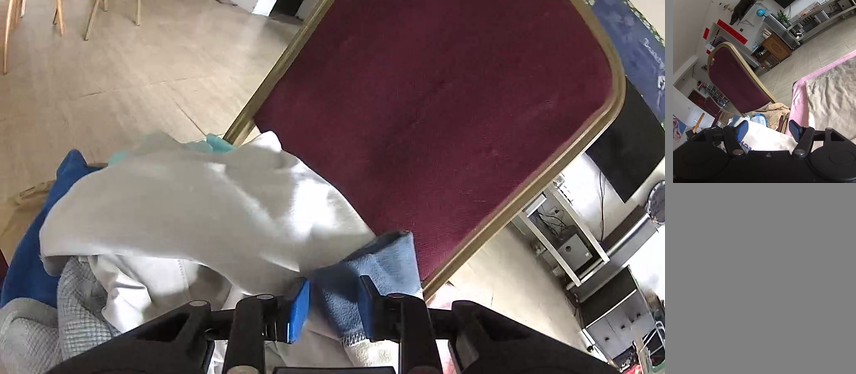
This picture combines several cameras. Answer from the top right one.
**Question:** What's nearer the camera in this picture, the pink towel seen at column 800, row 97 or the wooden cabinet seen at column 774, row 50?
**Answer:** pink towel

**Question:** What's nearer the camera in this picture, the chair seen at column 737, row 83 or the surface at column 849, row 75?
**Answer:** surface at column 849, row 75

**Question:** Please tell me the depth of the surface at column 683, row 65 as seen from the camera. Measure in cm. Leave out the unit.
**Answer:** 315.9

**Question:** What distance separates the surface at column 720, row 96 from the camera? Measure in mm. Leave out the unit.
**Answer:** 4805

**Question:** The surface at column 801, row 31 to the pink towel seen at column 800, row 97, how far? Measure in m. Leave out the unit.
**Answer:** 2.031

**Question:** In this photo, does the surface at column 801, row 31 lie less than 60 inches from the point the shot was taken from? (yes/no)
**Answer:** No

